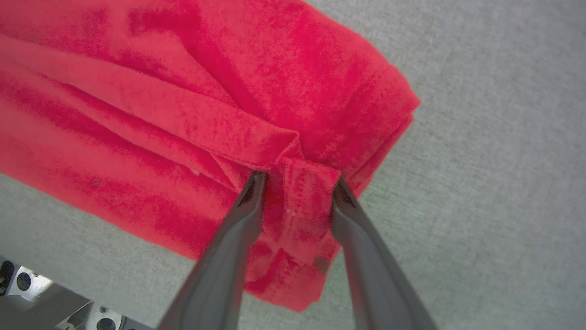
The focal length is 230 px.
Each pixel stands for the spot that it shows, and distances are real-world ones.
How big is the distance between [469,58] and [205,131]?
135mm

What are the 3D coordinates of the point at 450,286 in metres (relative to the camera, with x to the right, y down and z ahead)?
(0.084, 0.065, 0.115)

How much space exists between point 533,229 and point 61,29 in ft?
0.866

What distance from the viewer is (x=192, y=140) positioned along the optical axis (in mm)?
102

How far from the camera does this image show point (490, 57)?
111 millimetres

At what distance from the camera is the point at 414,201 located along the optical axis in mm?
111

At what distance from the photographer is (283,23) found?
0.336ft

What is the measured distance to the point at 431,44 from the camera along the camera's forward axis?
0.108 m

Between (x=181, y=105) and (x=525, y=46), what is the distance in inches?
7.06

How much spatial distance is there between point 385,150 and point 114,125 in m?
0.130

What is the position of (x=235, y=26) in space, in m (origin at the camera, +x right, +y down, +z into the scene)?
(-0.026, -0.063, 0.103)

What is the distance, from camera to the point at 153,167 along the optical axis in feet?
0.356

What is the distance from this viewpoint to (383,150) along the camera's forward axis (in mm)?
107

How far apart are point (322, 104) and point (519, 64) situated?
110 millimetres

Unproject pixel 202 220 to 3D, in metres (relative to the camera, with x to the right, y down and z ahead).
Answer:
(-0.044, 0.028, 0.109)

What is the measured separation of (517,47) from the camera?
11.2 cm

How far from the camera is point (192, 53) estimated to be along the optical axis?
0.104 meters

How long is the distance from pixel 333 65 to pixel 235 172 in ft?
0.216
